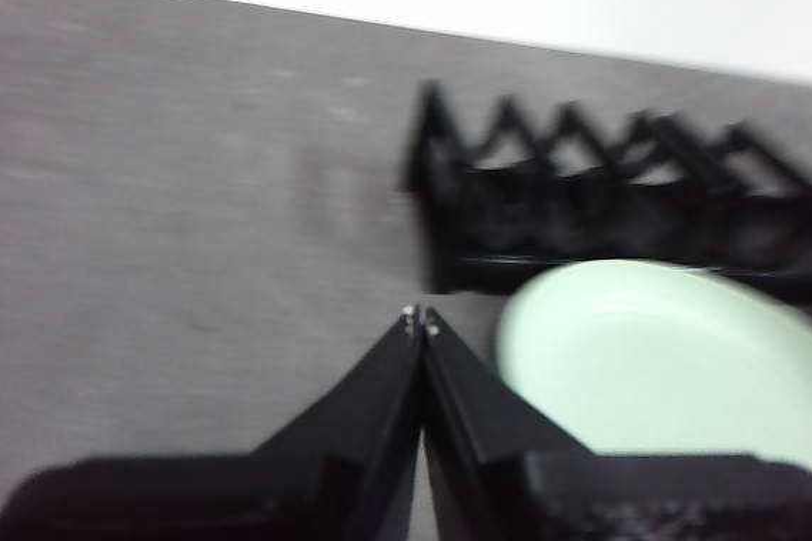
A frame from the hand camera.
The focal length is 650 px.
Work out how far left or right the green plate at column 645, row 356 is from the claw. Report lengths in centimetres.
Right 12.0cm
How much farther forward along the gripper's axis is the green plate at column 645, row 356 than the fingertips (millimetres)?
179mm
